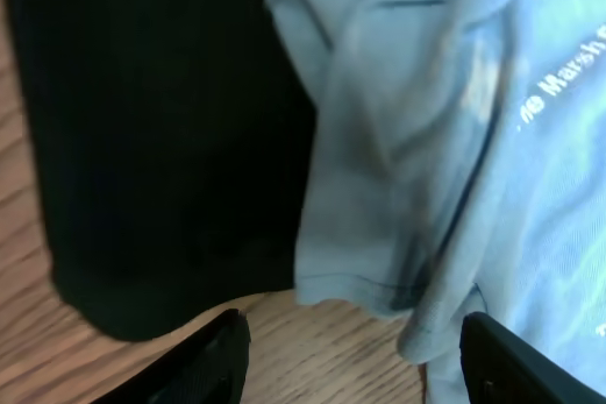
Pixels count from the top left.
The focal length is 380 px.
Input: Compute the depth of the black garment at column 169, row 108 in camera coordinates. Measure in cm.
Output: 12.3
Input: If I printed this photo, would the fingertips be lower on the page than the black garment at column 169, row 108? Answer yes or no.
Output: yes
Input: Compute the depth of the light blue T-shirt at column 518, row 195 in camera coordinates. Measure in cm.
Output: 12.1
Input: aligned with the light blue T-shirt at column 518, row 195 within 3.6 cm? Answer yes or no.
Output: no
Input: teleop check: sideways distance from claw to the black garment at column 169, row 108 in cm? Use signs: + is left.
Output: 6.1
